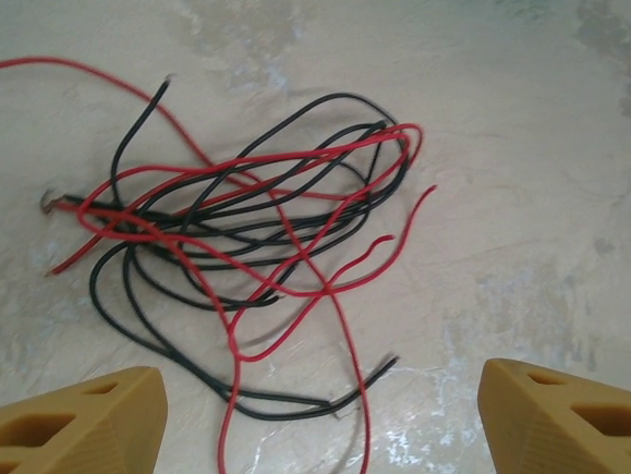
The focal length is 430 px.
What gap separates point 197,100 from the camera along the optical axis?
0.26 meters

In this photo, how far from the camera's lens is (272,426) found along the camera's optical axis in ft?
0.78

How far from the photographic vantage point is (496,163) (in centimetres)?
33.8

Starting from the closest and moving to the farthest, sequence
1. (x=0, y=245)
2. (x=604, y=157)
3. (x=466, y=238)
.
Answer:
(x=0, y=245), (x=466, y=238), (x=604, y=157)

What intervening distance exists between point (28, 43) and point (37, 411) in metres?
0.24

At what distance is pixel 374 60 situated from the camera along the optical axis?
1.037 ft

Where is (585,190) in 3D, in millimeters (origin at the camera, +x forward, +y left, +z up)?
(370, -238, 41)

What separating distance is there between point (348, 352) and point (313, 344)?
2.3cm

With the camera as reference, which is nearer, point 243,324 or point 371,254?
point 243,324

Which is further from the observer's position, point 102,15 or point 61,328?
point 102,15

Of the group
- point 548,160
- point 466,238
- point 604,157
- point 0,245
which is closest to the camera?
point 0,245

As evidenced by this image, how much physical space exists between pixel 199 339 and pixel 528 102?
0.33 meters

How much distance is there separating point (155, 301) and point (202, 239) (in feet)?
0.14

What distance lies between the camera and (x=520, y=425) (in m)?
0.08

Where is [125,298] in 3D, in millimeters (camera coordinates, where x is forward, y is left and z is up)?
(225, 101, -32)

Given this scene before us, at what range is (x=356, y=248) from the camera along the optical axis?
279 mm

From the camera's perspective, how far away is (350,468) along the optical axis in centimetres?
24.9

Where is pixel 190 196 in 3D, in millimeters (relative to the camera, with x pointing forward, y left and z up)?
(247, 73, 24)

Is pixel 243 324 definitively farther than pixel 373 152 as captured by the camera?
No

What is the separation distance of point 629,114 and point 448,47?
217 mm

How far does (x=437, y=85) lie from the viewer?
333mm

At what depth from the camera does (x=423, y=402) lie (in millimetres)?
274

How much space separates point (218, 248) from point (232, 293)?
0.03 meters
